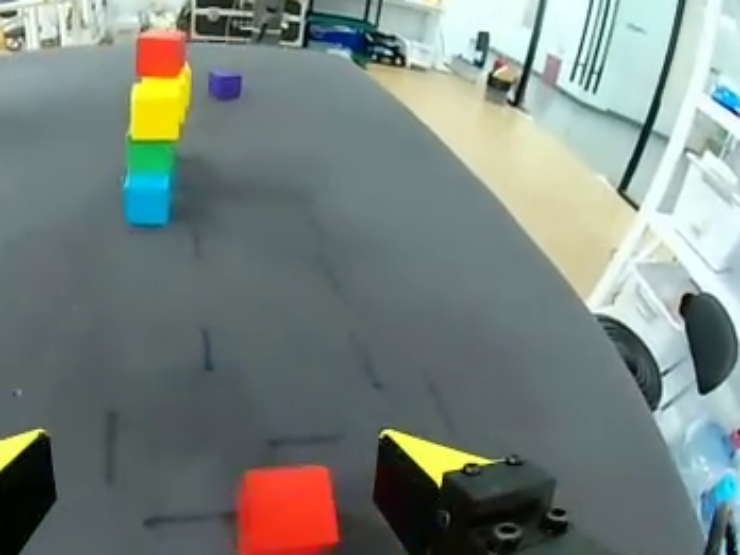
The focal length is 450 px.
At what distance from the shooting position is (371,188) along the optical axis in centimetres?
39.2

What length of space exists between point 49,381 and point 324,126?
1.304ft

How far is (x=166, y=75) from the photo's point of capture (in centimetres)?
26.0

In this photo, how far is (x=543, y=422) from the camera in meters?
0.241

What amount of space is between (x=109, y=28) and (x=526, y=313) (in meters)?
4.193

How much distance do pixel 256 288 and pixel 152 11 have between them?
4.272 m

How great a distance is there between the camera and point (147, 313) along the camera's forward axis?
0.716 ft

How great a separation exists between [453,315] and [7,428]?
0.260 meters

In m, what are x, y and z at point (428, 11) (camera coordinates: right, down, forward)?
(0.839, -2.842, 4.311)

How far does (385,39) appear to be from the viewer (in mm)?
4142

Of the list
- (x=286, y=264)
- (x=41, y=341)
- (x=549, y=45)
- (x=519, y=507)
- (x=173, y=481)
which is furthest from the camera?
(x=549, y=45)

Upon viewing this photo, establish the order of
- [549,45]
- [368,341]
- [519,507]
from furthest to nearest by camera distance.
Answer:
[549,45] → [368,341] → [519,507]

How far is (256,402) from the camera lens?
19.9 centimetres

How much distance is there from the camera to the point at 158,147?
259mm

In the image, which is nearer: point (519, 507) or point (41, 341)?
point (519, 507)

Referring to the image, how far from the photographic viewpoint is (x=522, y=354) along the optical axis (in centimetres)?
28.1

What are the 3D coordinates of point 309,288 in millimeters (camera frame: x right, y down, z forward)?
(-37, 6, 271)

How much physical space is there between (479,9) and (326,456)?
5469 millimetres

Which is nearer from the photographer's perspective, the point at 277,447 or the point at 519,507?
the point at 519,507

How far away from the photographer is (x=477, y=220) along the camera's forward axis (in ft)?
1.318

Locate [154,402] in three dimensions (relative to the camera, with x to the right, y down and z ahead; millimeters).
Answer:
(-95, 58, 180)

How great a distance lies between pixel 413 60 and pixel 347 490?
16.142 feet

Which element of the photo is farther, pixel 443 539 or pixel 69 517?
pixel 69 517
